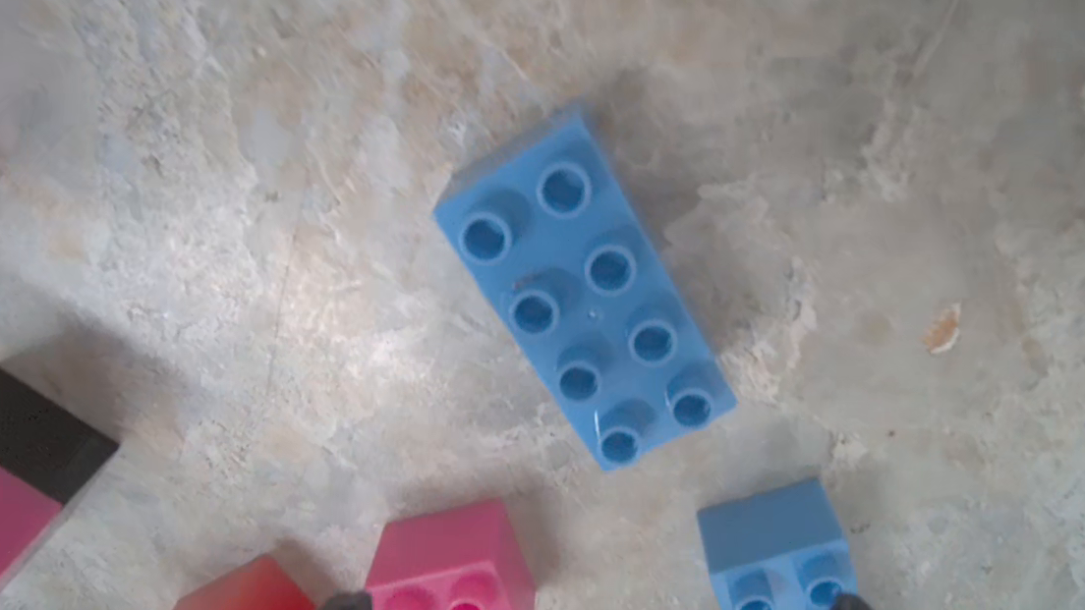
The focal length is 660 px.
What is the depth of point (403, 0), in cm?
12.5
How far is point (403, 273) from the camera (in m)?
0.145
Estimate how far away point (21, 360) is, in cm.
15.2
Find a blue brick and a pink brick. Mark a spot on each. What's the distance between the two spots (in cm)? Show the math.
Blue brick: at (534, 213), depth ≈ 12.0 cm
Pink brick: at (449, 577), depth ≈ 15.2 cm
Offset across the image ≈ 7.9 cm
Depth offset = 15.2 - 12.0 = 3.2 cm
Straight-line distance = sqrt(offset across the image^2 + depth offset^2) = sqrt(7.9^2 + 3.2^2) = 8.5 cm
